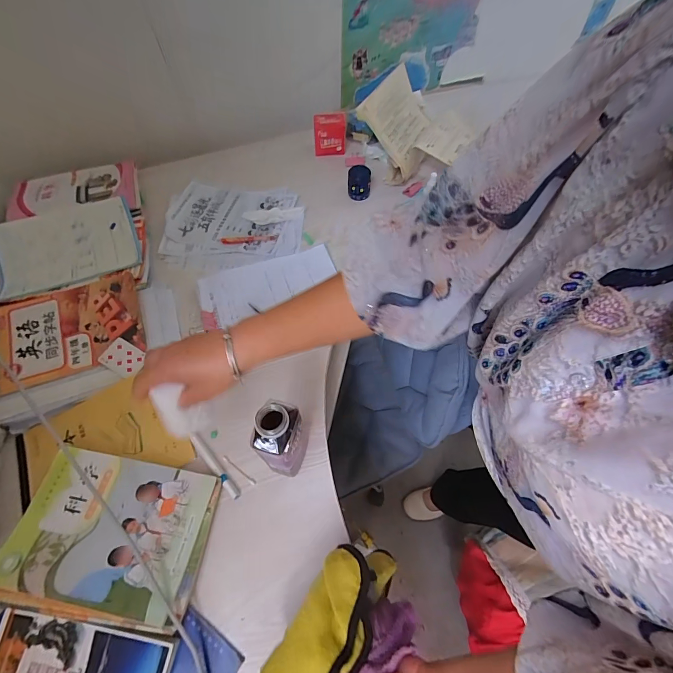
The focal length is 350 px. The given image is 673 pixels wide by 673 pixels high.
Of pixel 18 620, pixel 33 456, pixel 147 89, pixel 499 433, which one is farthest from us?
pixel 147 89

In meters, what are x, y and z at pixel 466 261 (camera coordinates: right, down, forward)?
(0.120, -0.069, 0.322)

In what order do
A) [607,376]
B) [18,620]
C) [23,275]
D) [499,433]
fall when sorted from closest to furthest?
1. [607,376]
2. [499,433]
3. [18,620]
4. [23,275]

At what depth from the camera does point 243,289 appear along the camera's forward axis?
0.731 metres

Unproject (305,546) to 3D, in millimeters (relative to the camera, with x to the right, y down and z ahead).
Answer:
(-46, 310, 515)

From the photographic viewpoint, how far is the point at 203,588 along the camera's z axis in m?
0.482

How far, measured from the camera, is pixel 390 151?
0.837 meters

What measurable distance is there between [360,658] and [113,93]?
4.450ft

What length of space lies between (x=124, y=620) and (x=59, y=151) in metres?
1.292

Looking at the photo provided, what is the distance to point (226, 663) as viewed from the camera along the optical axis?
446 mm

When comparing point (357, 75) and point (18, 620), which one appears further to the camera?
point (357, 75)

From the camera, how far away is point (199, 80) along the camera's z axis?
38.78 inches

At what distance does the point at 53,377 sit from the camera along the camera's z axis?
64.1 cm

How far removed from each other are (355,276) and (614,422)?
24.3cm

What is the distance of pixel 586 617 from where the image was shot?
0.345 metres

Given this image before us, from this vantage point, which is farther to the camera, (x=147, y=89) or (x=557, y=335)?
(x=147, y=89)

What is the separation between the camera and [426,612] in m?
1.071

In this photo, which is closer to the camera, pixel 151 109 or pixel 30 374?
pixel 30 374

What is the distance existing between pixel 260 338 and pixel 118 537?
388 mm

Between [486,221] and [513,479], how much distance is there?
249 mm

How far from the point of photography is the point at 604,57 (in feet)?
0.660

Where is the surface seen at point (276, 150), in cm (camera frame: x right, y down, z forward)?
(-17.3, -53.4, 100.2)

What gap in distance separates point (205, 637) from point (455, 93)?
1.531 metres
